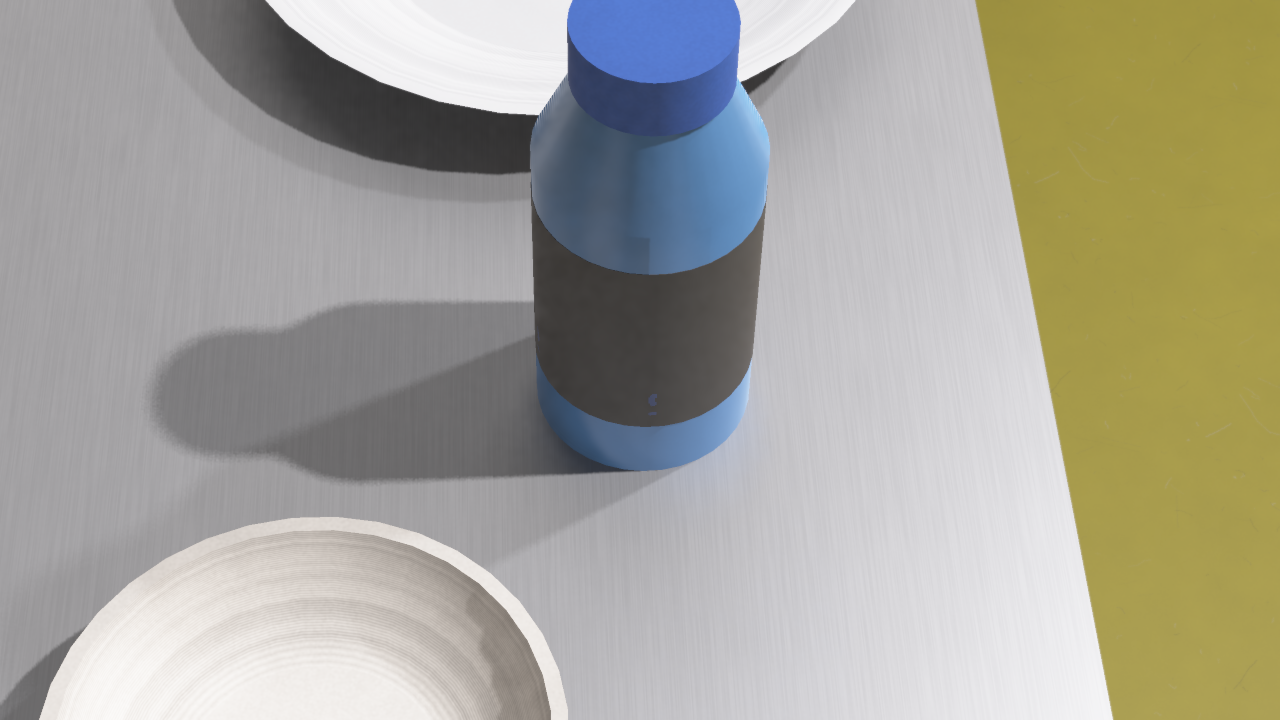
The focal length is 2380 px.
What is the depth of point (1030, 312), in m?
0.505
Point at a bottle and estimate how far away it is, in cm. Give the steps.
Pixel: (647, 233)
Opposite edges: (532, 235), (762, 235)
Size in pixels = 762 − 532 = 230 px
Physical size ≈ 4.3 cm
Depth = focal length × physical size / size in pixels = 2380 × 4.3 / 230 = 44.5 cm
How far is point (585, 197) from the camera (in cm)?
42.2
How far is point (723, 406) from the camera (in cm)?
47.2
